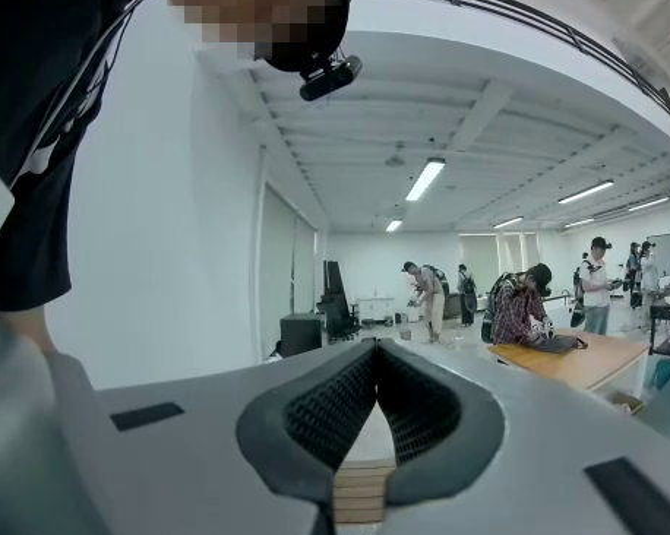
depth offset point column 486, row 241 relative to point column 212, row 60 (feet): 12.7
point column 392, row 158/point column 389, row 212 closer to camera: point column 392, row 158
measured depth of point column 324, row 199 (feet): 13.2
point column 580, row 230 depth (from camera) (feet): 11.7
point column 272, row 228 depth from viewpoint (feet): 9.5
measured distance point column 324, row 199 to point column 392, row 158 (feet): 7.7
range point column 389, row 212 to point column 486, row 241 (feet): 8.9
